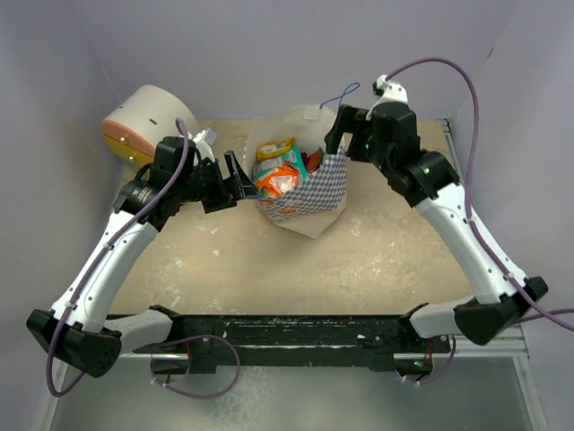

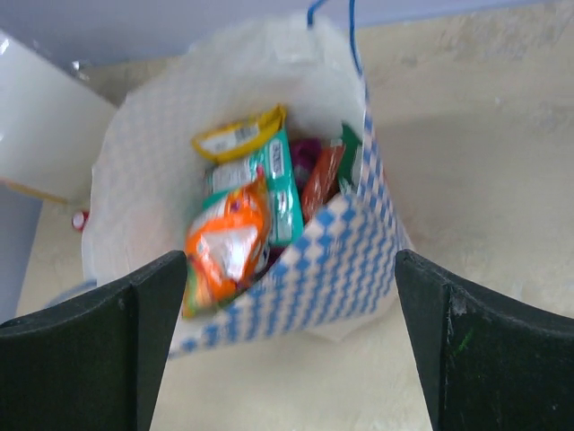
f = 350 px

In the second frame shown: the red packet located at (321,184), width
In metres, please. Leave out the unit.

0.030

